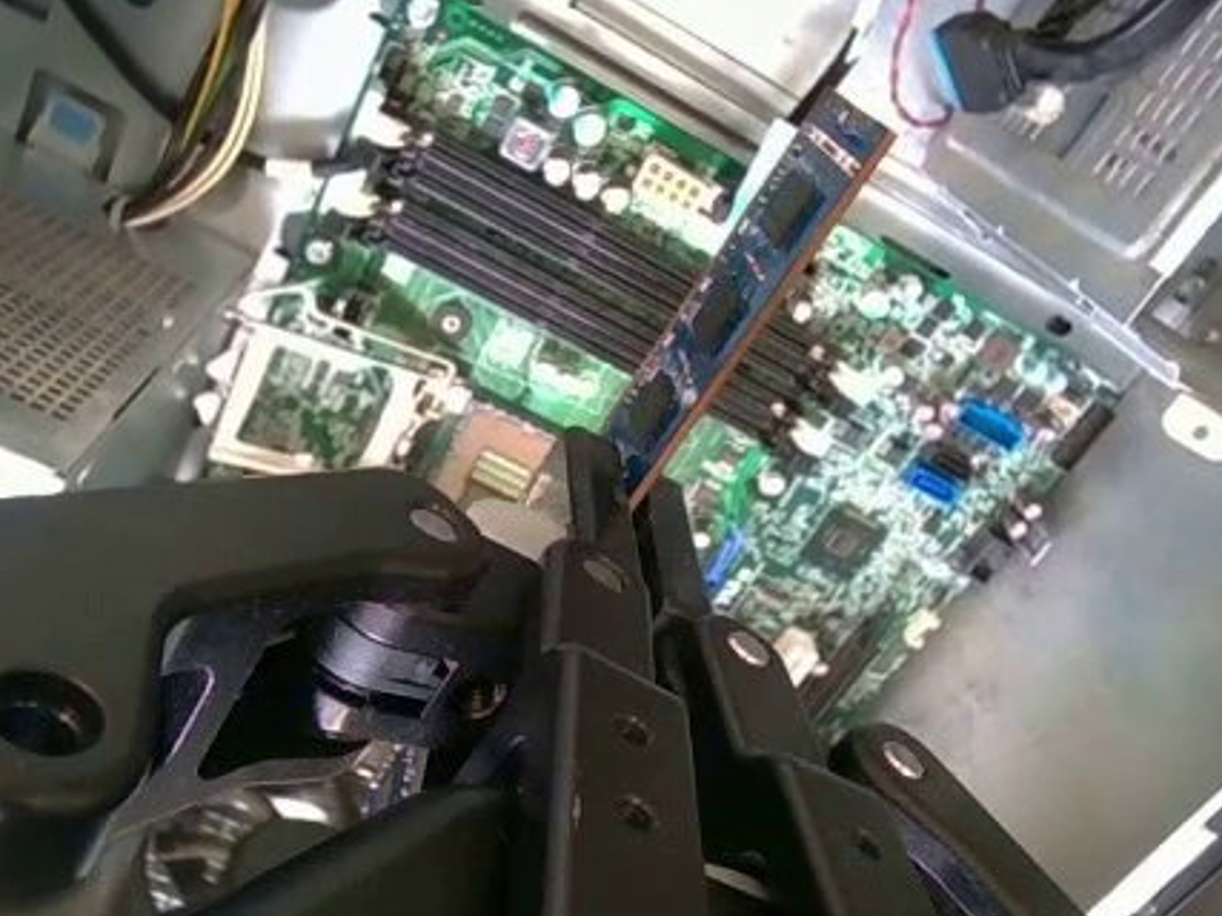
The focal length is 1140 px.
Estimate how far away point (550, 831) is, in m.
0.078
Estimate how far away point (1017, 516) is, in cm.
36.2
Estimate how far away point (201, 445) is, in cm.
36.7
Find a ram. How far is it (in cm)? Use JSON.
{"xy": [756, 259], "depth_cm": 14.9}
